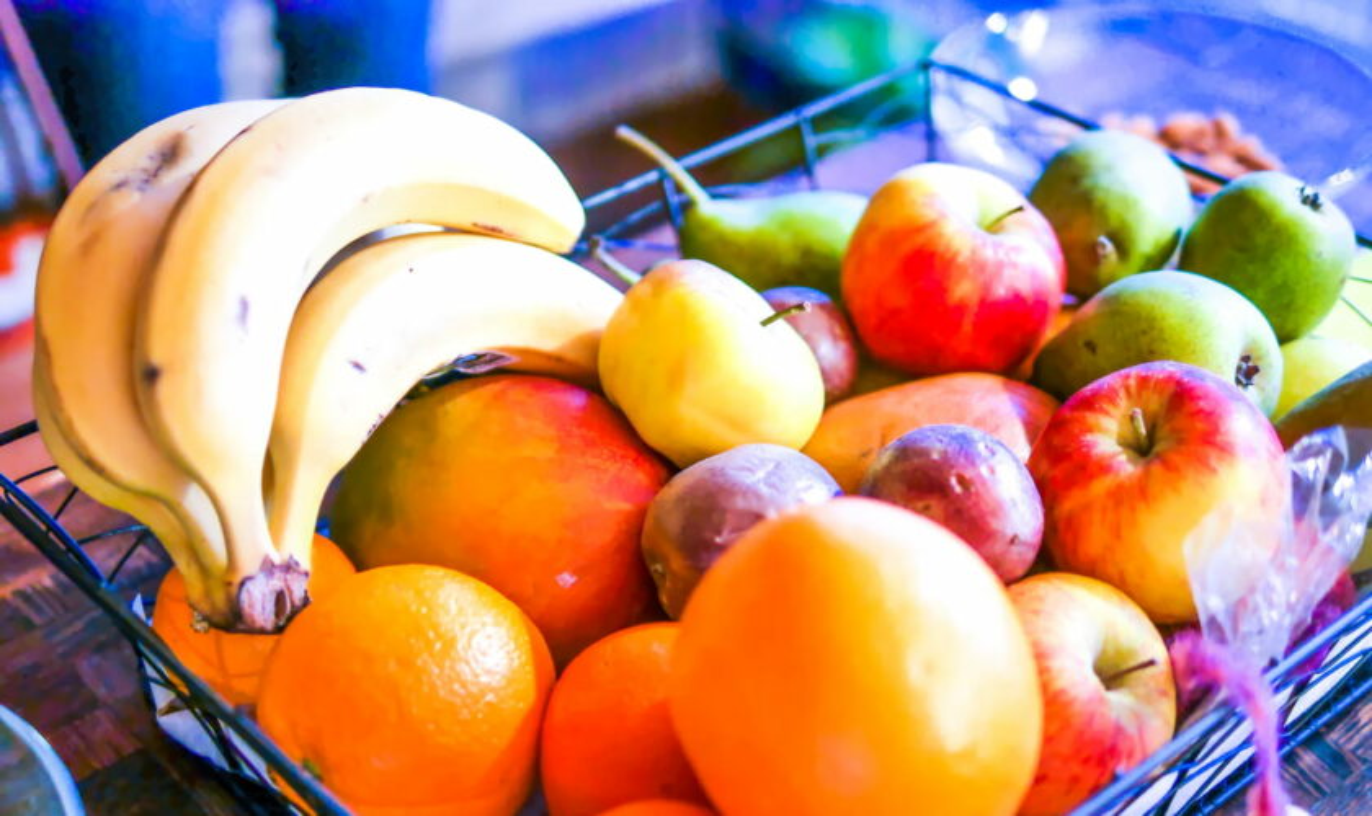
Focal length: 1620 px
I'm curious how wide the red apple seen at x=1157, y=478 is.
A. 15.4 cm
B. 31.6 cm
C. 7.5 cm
C
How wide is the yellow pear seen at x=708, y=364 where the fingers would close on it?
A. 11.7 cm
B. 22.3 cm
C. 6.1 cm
C
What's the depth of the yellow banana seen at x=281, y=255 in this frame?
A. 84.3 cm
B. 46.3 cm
B
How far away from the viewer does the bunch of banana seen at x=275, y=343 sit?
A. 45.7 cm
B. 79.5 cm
A
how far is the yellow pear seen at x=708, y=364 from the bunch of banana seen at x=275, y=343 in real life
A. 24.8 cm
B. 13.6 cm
B
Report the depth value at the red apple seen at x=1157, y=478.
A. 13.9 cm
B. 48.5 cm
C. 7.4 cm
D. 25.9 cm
B
